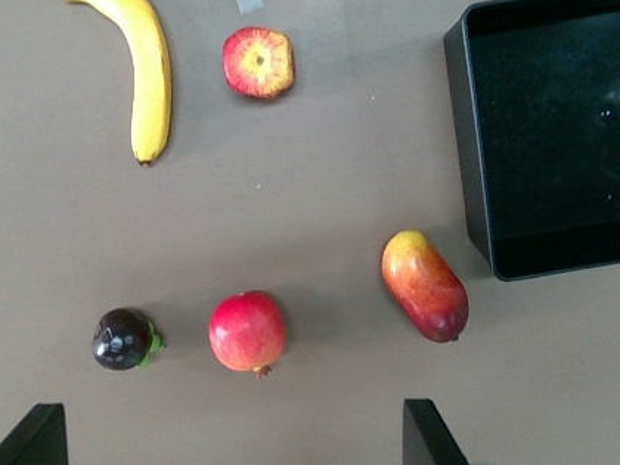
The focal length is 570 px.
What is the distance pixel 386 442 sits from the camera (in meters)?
0.66

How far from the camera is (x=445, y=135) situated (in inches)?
23.00

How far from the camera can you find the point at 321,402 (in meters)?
0.64

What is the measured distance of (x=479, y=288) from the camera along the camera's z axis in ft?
2.04

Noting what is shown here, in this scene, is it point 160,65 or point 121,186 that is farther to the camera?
point 121,186

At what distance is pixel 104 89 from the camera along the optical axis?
0.56 meters

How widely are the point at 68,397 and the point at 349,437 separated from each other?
12.47 inches

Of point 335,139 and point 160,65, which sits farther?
point 335,139

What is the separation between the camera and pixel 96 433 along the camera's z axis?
0.65 metres

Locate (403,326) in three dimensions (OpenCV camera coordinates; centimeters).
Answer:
(9.9, 10.0, 62.7)

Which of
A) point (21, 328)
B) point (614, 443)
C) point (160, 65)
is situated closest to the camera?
point (160, 65)

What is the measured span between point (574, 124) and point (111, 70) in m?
0.47

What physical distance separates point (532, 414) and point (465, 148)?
0.31 m

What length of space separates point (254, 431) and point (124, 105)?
1.256ft

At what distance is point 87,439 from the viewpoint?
0.65 meters

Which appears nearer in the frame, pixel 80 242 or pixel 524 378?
pixel 80 242

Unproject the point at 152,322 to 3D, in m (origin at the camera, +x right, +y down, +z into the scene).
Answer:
(-0.171, 0.097, 0.616)

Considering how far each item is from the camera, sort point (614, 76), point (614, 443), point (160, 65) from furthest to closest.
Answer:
point (614, 443) > point (614, 76) > point (160, 65)

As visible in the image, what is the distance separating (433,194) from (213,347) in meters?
0.27

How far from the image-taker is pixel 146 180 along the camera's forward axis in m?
0.58

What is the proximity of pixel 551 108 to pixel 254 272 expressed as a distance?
345 mm

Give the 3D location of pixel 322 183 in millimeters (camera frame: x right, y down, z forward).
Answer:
(12, -51, 591)

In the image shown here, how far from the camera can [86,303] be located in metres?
0.61
